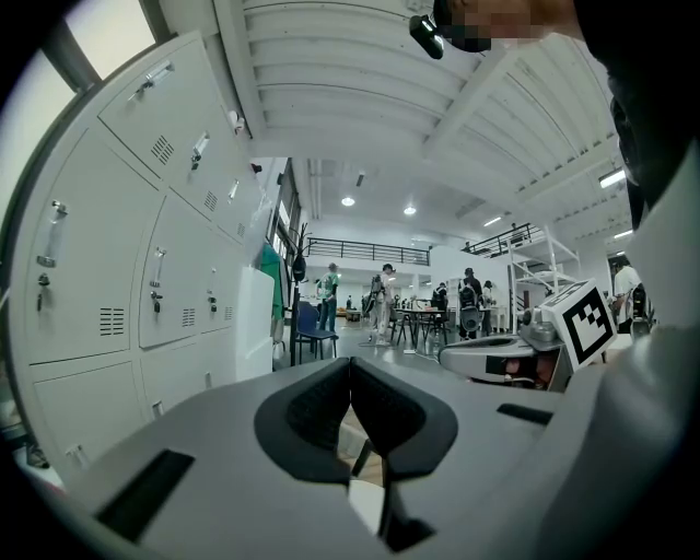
- Tell me the distance between the camera and the spot at pixel (346,253).
Options: 2.94 metres | 12.34 metres | 1.44 metres | 6.03 metres
- 6.03 metres
- In this image, which is closer: the spot at pixel (483,376) or the spot at pixel (371,128)?
Options: the spot at pixel (483,376) | the spot at pixel (371,128)
- the spot at pixel (483,376)
- Is the spot at pixel (361,223) nearer to the camera than the spot at pixel (365,353), or the other way round?
Options: the spot at pixel (365,353) | the spot at pixel (361,223)
- the spot at pixel (365,353)
- Please report the distance between the lens and the spot at pixel (248,366).
Options: 0.83 metres | 0.54 metres
- 0.83 metres
- The spot at pixel (394,228) — depth?
Options: 5.99 metres | 9.03 metres
- 5.99 metres
